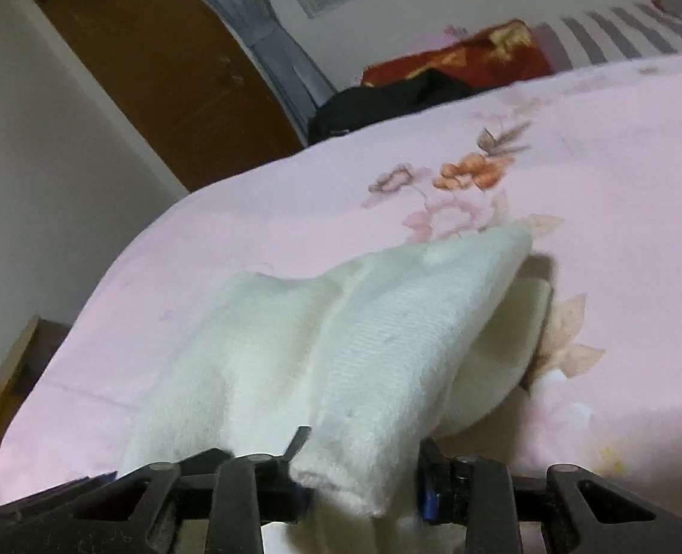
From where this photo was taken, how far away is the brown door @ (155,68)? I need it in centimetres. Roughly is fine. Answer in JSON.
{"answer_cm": 178}
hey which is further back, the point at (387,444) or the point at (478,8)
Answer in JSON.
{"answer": "point at (478,8)"}
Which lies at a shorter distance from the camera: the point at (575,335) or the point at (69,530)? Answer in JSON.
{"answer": "point at (69,530)"}
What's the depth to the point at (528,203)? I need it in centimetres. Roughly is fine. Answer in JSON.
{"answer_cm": 22}
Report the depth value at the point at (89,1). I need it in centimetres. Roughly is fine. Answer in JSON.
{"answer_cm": 155}
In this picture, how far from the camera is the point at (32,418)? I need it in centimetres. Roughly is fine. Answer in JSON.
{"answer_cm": 40}
